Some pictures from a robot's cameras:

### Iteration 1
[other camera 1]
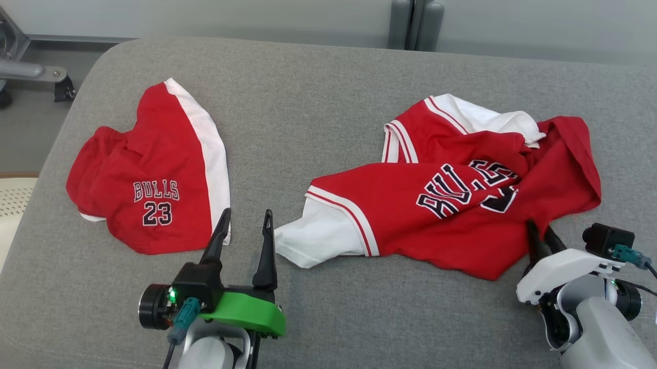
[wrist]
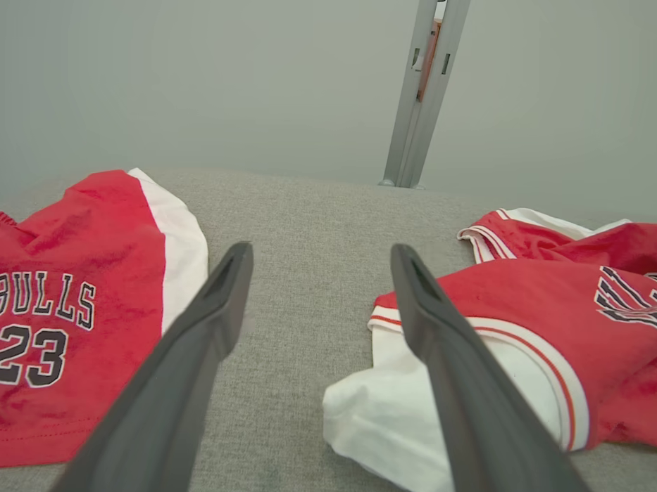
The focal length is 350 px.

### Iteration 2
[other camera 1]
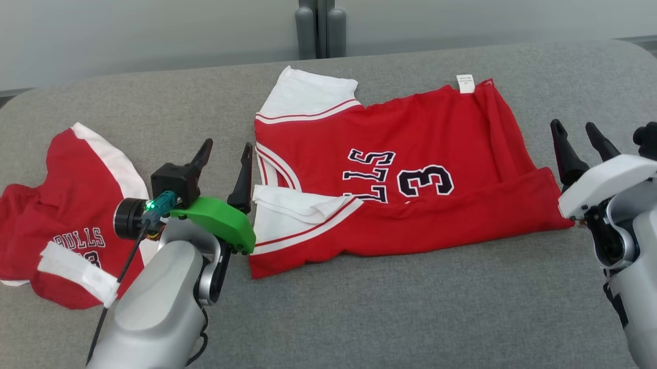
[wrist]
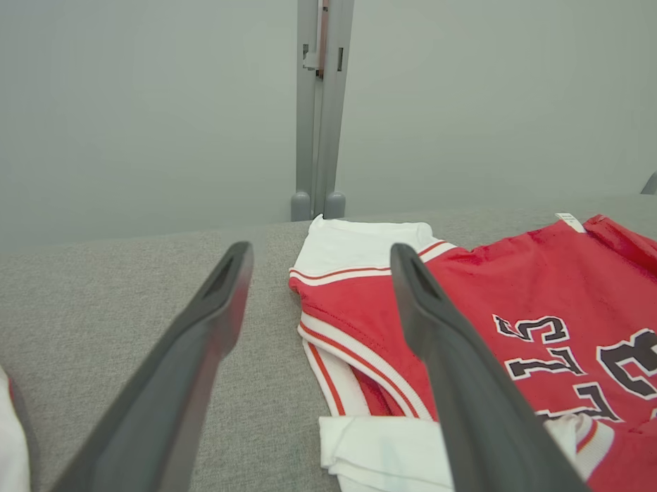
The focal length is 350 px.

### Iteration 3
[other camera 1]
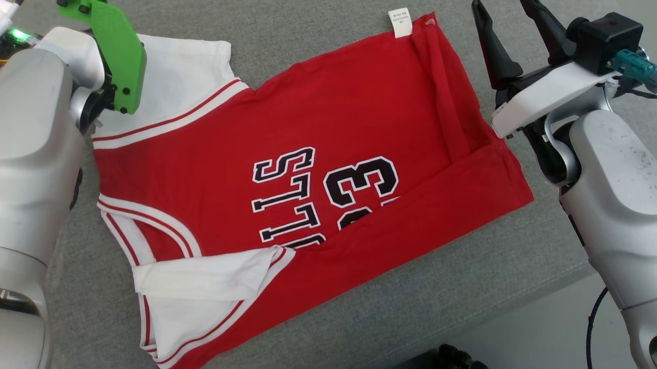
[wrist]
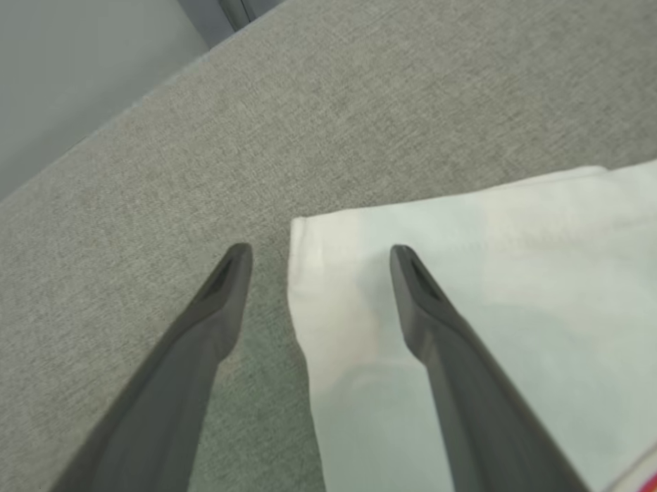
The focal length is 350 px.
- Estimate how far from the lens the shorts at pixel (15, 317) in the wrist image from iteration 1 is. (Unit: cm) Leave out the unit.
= 17.9
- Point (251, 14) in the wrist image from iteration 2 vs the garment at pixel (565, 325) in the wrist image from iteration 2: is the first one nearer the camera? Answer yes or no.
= No
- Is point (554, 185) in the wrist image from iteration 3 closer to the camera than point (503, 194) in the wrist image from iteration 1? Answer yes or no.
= Yes
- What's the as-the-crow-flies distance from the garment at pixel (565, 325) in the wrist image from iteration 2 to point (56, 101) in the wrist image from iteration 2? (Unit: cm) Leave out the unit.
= 68.4
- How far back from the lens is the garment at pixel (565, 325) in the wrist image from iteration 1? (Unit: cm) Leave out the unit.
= 20.4
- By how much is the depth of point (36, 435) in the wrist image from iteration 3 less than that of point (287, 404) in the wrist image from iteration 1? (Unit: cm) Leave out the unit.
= 7.6
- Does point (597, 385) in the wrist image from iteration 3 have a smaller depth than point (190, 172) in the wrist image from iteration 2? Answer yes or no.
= Yes
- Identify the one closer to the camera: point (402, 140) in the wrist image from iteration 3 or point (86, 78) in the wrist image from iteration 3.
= point (402, 140) in the wrist image from iteration 3
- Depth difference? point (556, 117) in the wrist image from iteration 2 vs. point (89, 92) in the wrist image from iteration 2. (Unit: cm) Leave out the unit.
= 25.0
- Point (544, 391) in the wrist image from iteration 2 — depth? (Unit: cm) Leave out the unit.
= 21.6
